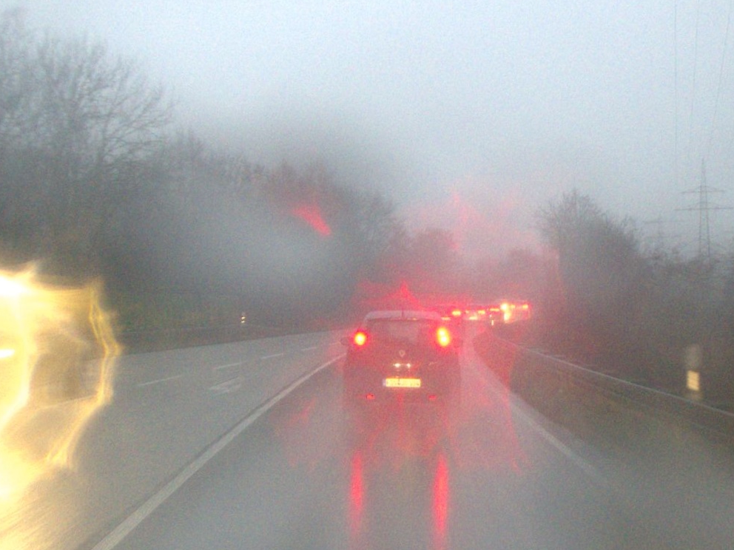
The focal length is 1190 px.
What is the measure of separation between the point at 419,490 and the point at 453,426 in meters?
0.90

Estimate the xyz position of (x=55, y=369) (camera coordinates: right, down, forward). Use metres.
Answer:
(-4.82, 1.39, 18.59)

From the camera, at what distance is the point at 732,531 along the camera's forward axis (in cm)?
856

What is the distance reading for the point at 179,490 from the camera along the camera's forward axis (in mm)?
9963

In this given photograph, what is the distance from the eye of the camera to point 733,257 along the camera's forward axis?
2194cm

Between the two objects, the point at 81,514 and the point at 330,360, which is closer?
the point at 81,514

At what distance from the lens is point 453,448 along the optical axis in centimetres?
1526

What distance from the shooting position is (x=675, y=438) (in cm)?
1359

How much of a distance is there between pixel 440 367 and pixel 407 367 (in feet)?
1.41

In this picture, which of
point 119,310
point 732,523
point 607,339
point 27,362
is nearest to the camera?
point 732,523

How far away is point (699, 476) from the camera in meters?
10.7

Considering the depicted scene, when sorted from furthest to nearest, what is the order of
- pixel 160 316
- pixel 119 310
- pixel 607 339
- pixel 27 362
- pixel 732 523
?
pixel 160 316 > pixel 119 310 > pixel 607 339 > pixel 27 362 > pixel 732 523

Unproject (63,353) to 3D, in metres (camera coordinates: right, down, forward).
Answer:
(-4.69, 1.17, 18.61)

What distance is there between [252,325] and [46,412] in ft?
114

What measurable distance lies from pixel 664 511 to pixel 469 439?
6.59m

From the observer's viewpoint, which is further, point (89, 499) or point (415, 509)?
point (415, 509)

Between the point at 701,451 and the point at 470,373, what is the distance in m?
3.82

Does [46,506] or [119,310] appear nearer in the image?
[46,506]

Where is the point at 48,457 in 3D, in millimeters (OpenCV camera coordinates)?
(-3190, 1743, 12046)

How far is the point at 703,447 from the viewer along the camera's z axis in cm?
1320

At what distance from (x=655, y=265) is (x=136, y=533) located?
23213mm

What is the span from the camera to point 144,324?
40.3 metres

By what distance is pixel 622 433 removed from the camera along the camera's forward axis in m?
14.1
